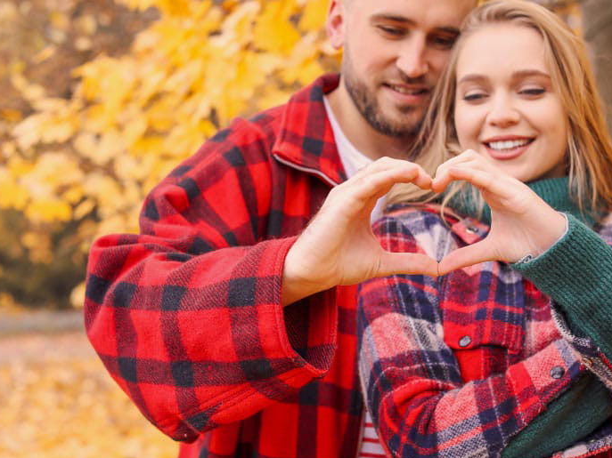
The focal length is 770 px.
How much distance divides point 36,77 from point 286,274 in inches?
131

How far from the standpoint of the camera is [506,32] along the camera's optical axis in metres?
1.79

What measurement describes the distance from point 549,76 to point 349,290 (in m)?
0.69

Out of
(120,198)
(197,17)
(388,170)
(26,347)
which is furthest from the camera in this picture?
(26,347)

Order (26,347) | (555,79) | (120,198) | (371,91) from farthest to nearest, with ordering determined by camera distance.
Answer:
(26,347) → (120,198) → (371,91) → (555,79)

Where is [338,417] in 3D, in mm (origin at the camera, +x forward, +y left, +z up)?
(1838, -77, -452)

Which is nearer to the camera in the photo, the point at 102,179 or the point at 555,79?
the point at 555,79

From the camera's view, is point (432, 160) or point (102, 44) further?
point (102, 44)

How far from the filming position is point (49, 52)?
3.58 meters

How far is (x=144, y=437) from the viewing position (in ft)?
16.1

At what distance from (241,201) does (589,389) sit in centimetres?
90

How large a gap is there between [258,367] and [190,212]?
583 millimetres

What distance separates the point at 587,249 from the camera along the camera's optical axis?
1269mm

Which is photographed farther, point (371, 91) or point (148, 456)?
point (148, 456)

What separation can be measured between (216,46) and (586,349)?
1.83 m

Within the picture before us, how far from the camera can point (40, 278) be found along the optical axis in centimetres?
1300

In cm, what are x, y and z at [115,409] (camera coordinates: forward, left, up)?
(766, 188, -178)

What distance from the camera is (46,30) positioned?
453 cm

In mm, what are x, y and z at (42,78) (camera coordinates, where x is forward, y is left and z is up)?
(4254, 1435, 821)

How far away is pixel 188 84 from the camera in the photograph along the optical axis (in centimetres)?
280

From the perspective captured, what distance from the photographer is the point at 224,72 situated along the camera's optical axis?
8.96ft

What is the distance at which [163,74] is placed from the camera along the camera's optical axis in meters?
2.95

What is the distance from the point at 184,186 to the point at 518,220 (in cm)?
85
